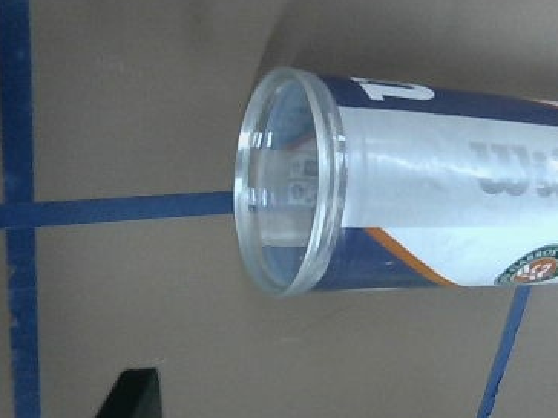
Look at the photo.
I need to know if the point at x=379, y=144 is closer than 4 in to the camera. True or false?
false
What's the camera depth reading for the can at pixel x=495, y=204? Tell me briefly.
About 9.2 in from the camera.
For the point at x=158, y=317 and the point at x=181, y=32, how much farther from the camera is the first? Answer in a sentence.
It's 1.9 in farther away.
